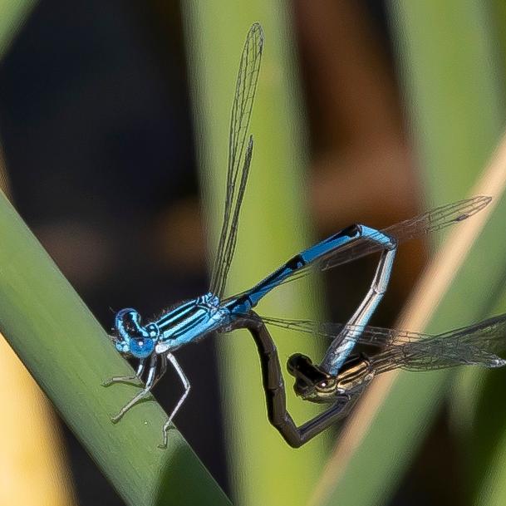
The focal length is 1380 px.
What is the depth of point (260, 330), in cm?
9.6
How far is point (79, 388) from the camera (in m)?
0.064
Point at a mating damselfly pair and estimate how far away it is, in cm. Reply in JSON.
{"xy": [321, 256], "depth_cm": 9.7}
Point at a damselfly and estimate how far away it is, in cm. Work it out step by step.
Pixel: (241, 306)
Edges: (108, 382), (483, 196)
Apparent span = sqrt((483 - 108)^2 + (382 - 196)^2) = 419 px
Physical span ≈ 2.9 cm
Depth = focal length * physical span / apparent span = 1380 * 2.9 / 419 = 9.6 cm
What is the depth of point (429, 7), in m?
0.091
